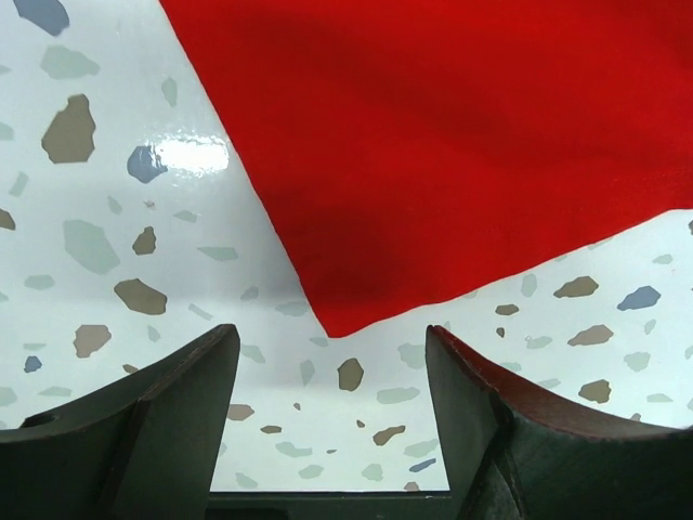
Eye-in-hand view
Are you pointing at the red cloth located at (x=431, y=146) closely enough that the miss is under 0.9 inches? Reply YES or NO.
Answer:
NO
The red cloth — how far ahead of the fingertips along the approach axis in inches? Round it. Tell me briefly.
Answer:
Around 2 inches forward.
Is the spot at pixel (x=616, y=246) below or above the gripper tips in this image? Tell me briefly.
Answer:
The spot at pixel (x=616, y=246) appears above the gripper tips in the image.
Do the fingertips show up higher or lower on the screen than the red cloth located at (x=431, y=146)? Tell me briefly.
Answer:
In the photo, the fingertips appear lower than the red cloth located at (x=431, y=146).
